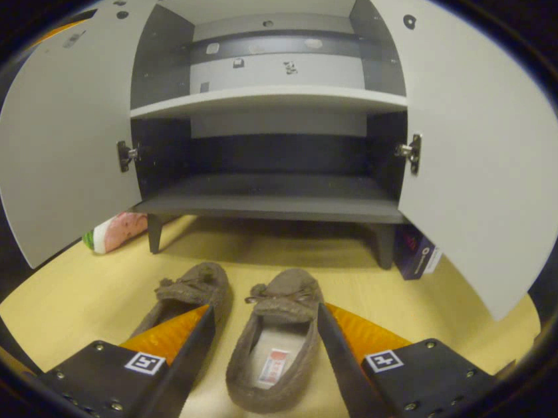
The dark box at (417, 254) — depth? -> 28.0 cm
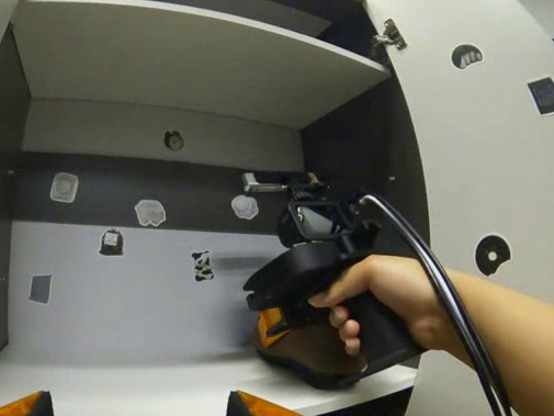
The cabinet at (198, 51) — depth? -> 39.2 cm
